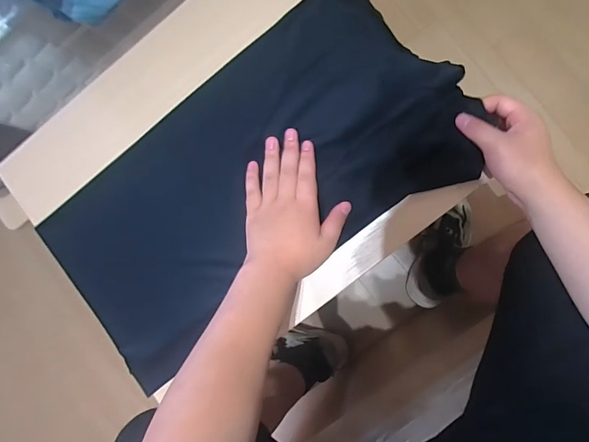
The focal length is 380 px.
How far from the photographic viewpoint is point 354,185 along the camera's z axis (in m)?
0.441

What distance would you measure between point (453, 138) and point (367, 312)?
0.620 meters

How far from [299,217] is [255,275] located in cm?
8.2

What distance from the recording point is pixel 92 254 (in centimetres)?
52.8

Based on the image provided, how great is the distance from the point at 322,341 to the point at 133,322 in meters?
0.482

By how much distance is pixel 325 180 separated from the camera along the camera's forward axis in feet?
1.458

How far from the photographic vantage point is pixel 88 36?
2.031ft

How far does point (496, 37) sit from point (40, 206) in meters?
0.976

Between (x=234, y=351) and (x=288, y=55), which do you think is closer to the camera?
(x=234, y=351)

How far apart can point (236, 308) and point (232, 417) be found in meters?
0.089

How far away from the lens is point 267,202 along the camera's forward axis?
439 millimetres

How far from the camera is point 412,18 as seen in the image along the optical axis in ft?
2.878

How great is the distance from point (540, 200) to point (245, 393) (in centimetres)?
32.5

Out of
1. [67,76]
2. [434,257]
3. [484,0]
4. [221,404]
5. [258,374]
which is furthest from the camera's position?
[484,0]

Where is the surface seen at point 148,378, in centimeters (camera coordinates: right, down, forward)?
(-17.7, 19.3, 50.2)

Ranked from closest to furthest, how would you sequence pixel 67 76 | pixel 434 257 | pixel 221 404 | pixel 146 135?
pixel 221 404 < pixel 146 135 < pixel 67 76 < pixel 434 257

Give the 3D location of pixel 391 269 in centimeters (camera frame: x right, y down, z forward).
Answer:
(24.2, 12.0, 92.4)

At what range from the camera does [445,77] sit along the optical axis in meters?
0.408

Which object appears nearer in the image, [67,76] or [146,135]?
[146,135]

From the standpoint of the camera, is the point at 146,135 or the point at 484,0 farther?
the point at 484,0

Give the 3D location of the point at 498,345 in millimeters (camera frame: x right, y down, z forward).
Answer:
(253, 153, 451)

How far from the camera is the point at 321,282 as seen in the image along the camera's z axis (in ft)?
1.510

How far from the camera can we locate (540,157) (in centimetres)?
34.8
